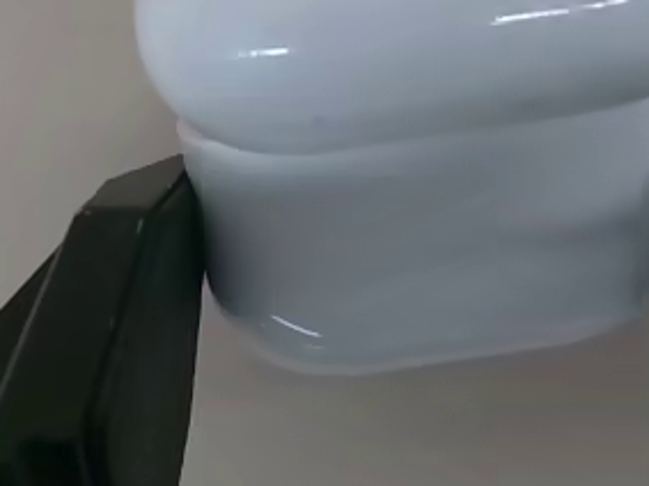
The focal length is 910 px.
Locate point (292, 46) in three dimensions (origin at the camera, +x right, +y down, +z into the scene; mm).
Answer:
(-3, -16, 72)

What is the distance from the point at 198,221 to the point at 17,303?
2.4cm

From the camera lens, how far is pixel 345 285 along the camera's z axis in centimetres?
8.9

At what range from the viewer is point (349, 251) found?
0.087 metres

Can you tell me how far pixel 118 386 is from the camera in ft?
0.218

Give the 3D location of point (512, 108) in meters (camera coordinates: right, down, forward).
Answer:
(0.016, -0.012, 0.077)

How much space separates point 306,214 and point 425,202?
11 millimetres

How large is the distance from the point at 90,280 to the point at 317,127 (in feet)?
0.074

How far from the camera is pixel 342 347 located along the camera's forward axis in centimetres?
9.2

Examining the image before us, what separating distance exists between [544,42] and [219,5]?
1.06 inches

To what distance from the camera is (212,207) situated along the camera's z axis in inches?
3.45

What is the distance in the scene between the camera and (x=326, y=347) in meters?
0.092

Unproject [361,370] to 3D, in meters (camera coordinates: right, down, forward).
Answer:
(0.004, 0.013, 0.093)

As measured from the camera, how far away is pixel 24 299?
0.072m

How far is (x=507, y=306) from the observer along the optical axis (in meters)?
0.089

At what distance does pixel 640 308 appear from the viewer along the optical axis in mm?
90
